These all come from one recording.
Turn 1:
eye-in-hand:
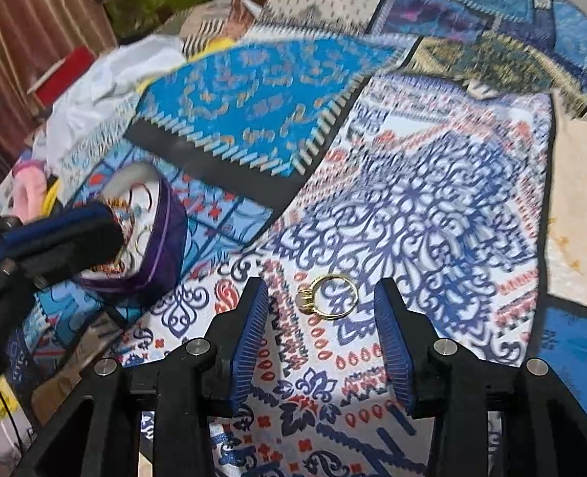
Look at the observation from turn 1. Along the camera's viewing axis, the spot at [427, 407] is 2.6 inches out.
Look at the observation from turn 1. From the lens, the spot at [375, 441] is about 3.7 inches away.
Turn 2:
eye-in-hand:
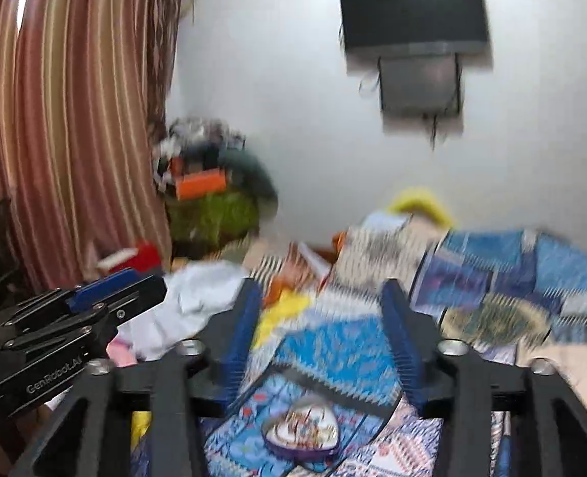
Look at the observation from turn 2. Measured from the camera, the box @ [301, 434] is 13.6 inches away.
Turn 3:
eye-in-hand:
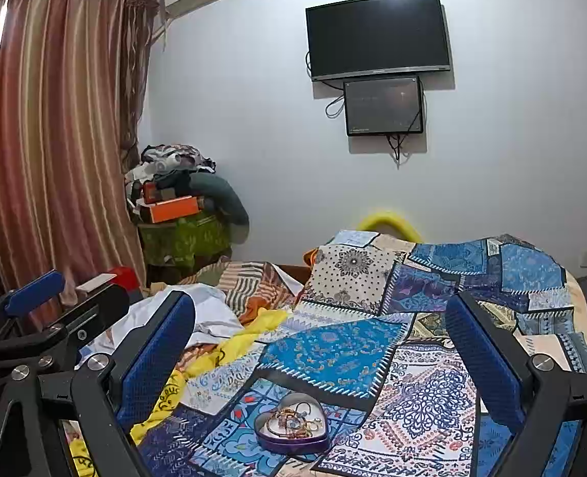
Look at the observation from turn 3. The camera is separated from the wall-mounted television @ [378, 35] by 51.8 inches.
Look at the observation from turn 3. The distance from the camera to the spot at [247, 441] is 15.0 inches.
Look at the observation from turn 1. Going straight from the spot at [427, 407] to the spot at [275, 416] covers 2.5 inches.
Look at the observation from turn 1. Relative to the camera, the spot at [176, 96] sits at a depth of 10.7 inches.
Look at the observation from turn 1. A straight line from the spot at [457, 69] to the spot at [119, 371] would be 15.2 inches long.
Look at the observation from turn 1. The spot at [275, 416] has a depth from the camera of 4.2 inches.
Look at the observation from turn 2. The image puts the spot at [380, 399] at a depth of 16.2 inches.
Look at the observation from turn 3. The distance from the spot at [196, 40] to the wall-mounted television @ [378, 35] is 50.7 inches.
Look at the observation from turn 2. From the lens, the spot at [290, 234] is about 81.6 inches away.
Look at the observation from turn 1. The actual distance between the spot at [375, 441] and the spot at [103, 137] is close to 15.1 inches.
